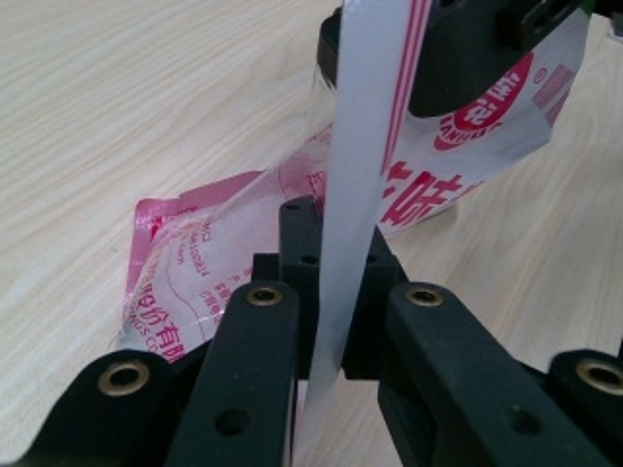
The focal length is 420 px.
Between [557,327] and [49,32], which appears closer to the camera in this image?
[557,327]

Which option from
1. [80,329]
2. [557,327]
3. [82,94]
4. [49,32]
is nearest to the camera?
[80,329]

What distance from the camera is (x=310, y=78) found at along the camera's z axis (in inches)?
11.81

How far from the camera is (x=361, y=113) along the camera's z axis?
0.06 meters

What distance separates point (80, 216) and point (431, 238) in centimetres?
18.1

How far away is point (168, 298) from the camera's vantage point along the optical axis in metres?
0.15

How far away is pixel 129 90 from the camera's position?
269mm

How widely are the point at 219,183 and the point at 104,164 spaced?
0.218 feet

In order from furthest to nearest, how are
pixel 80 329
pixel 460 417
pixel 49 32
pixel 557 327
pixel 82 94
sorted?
pixel 49 32, pixel 82 94, pixel 557 327, pixel 80 329, pixel 460 417

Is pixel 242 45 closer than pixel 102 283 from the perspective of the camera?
No

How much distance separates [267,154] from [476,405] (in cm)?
21.4

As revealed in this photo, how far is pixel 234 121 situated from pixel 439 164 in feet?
0.46

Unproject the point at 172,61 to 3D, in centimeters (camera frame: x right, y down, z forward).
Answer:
(-9.9, -12.2, 29.4)

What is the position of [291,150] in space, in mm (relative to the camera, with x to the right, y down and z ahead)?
(-13, -50, 254)

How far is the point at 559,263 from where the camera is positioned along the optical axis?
0.23 metres

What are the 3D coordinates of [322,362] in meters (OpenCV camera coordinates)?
(0.002, 0.026, 0.085)

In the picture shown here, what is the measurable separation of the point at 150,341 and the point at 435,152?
13.1 cm

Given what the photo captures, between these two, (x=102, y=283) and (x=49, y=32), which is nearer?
(x=102, y=283)

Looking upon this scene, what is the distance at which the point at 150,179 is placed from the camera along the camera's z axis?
226 millimetres

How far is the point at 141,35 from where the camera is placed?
30.8 cm

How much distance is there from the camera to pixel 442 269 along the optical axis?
8.50 inches

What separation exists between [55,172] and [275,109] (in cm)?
13.5

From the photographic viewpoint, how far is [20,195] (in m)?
0.21
